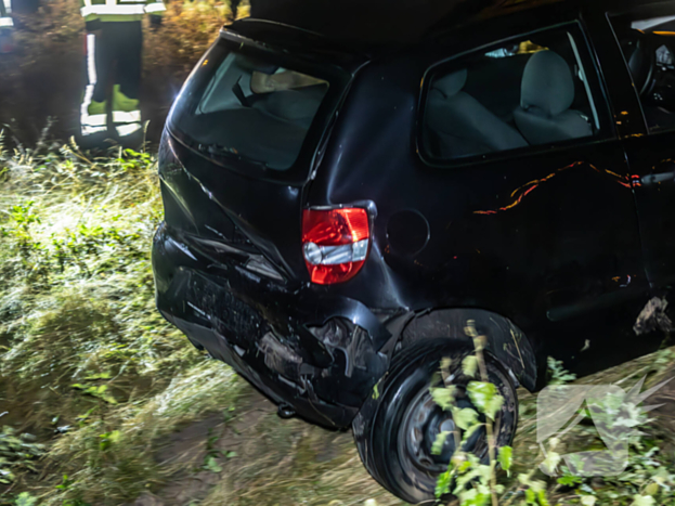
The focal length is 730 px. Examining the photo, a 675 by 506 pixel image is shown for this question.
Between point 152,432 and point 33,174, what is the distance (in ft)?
10.3

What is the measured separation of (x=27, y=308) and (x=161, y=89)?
482 centimetres

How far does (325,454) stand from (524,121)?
5.34 feet

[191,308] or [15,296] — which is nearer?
[191,308]

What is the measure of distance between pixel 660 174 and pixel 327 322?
1.45 meters

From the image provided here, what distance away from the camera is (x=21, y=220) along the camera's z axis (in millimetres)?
5020

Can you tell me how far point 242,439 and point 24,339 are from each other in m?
1.60

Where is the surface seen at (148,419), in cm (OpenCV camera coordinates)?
(-86, 76, 332)

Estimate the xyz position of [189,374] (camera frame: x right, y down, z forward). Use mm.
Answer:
(-750, 613, 3673)

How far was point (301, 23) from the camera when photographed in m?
2.82

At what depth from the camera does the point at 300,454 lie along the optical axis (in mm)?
3080

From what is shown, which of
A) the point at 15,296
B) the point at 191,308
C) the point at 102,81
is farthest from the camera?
the point at 102,81

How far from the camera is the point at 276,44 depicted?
2.75 meters

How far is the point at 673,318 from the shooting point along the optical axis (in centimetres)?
303

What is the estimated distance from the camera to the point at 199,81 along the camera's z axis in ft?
10.1

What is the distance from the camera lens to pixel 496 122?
2.84 meters

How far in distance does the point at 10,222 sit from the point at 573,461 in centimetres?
423

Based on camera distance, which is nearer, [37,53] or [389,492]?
[389,492]

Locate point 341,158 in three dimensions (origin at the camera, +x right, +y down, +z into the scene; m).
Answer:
(0.01, -0.31, 2.40)

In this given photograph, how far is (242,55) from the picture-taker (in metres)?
2.92

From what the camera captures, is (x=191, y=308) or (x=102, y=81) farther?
(x=102, y=81)

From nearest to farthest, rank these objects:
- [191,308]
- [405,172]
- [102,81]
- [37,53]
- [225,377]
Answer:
1. [405,172]
2. [191,308]
3. [225,377]
4. [102,81]
5. [37,53]

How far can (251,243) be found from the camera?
8.60 feet
